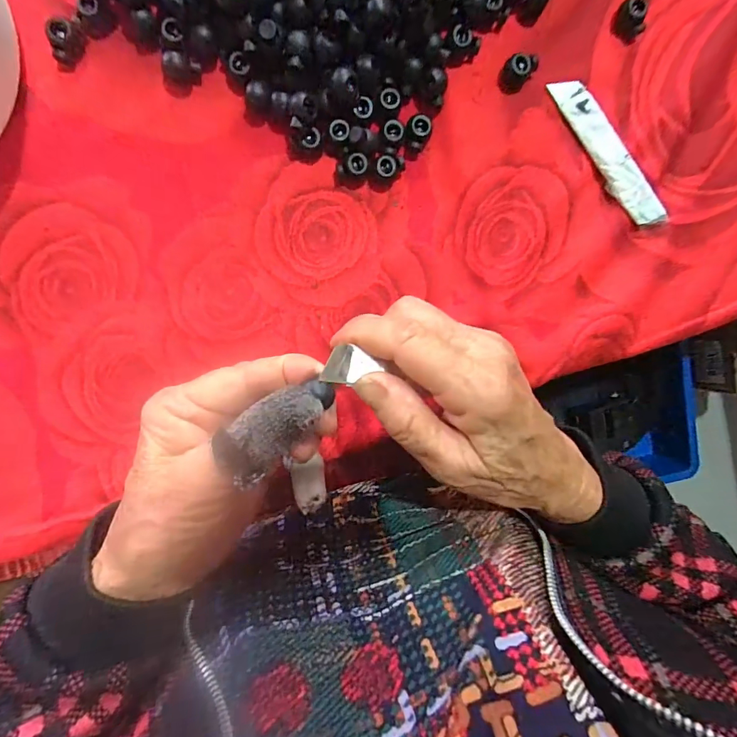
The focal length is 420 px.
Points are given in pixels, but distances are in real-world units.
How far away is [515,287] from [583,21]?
159 mm

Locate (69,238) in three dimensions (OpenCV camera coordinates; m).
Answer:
(-0.169, -0.074, 0.241)

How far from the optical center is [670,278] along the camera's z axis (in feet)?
0.89

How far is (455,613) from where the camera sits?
0.611 feet

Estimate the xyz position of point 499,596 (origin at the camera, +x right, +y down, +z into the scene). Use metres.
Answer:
(0.054, 0.095, 0.176)

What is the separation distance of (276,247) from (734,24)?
0.994 feet

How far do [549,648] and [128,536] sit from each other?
0.17 metres

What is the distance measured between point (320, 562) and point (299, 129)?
9.23 inches

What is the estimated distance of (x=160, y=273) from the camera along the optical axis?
0.25 metres

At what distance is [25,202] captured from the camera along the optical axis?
234 millimetres

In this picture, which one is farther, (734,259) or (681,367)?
(681,367)

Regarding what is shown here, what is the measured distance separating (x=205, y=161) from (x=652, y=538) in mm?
316

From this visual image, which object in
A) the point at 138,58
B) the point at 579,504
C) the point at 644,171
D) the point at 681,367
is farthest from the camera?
the point at 681,367

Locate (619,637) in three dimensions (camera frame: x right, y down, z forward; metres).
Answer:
(0.103, 0.111, 0.175)

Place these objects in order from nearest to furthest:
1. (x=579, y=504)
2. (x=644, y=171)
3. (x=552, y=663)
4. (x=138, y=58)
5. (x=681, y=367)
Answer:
(x=552, y=663) → (x=579, y=504) → (x=138, y=58) → (x=644, y=171) → (x=681, y=367)

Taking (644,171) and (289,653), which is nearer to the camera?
(289,653)

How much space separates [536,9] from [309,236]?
7.22 inches

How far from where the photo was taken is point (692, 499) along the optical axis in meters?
1.00

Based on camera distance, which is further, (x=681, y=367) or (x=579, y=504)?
(x=681, y=367)

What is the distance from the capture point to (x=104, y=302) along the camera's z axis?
245mm

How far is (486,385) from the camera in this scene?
0.17 m

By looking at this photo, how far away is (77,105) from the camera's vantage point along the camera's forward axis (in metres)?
0.23

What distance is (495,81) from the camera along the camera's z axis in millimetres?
248
